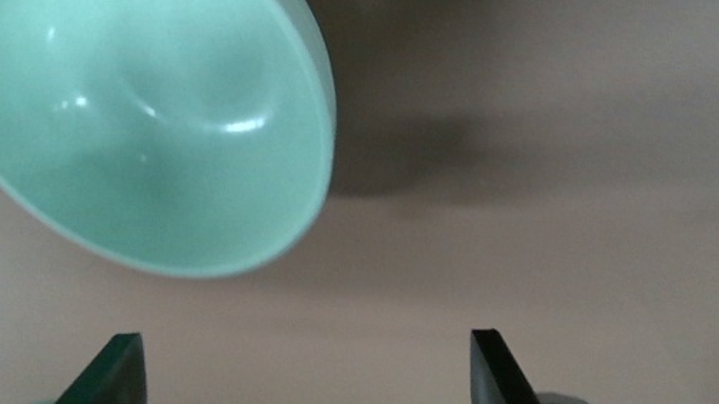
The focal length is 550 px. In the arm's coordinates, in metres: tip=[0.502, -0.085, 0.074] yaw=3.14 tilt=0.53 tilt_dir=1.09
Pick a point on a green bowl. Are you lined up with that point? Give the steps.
Green bowl: pixel (124, 62)
Where the gripper would land: (367, 176)
Gap right in the picture ~ -0.097 m
Gap up in the picture ~ 0.046 m
Picture right, in the arm's axes = (cos(yaw), sin(yaw)) = (cos(3.14), sin(3.14)) = (-1.000, 0.002)
Picture up, in the arm's axes = (-sin(yaw), cos(yaw)) = (-0.002, -1.000)
Move = gap right * picture right + gap up * picture up = -0.097 * (-1.000, 0.002) + 0.046 * (-0.002, -1.000) = (0.097, -0.046) m
New position = tip + move = (0.502, -0.085) + (0.097, -0.046) = (0.599, -0.131) m
Distance to move = sqrt(0.097**2 + (-0.046)**2) = 0.107 m
Lined up (within 0.02 m)? 0.107 >= 0.02, so no
